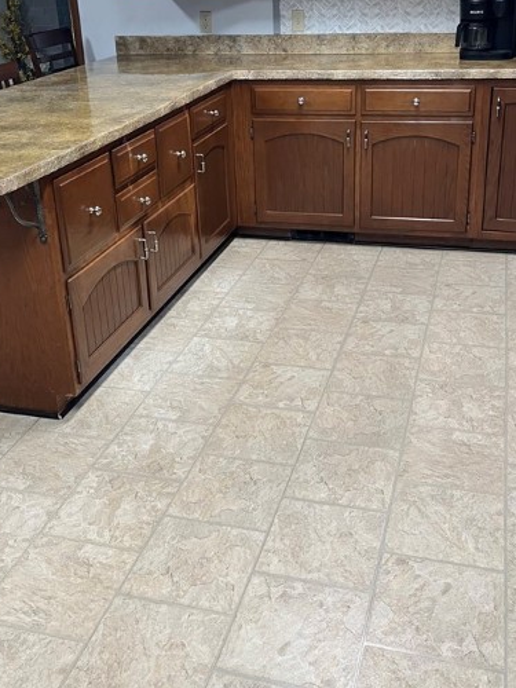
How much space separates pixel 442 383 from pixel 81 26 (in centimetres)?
288

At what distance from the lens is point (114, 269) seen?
9.31 feet

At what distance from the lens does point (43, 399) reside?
265 cm

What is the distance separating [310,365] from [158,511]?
91cm

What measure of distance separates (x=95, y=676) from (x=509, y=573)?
3.16 ft

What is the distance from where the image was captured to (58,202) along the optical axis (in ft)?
7.94

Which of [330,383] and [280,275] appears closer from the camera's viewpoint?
[330,383]

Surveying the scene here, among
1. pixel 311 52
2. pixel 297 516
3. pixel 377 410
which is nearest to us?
pixel 297 516

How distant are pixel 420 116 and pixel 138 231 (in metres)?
1.48

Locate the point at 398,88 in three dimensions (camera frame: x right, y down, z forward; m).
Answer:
(0.63, -1.15, 3.60)

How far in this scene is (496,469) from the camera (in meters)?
2.34

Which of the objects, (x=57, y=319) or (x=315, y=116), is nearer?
(x=57, y=319)

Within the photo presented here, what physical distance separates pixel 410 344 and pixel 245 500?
41.9 inches

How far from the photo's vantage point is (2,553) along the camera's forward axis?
6.88 ft

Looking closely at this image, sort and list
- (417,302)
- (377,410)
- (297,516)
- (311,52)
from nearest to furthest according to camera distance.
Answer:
1. (297,516)
2. (377,410)
3. (417,302)
4. (311,52)

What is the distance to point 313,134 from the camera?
3.82 meters

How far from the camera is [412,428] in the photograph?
2.54 meters

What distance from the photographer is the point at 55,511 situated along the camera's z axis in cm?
224

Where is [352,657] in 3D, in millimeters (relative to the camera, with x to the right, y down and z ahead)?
(198, 652, 1777)

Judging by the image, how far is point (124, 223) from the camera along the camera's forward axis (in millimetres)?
2866

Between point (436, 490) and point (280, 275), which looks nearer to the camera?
point (436, 490)

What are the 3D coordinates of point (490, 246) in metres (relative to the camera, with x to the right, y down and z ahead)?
(1.11, -0.46, 3.88)

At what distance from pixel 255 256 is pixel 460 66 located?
1282 mm
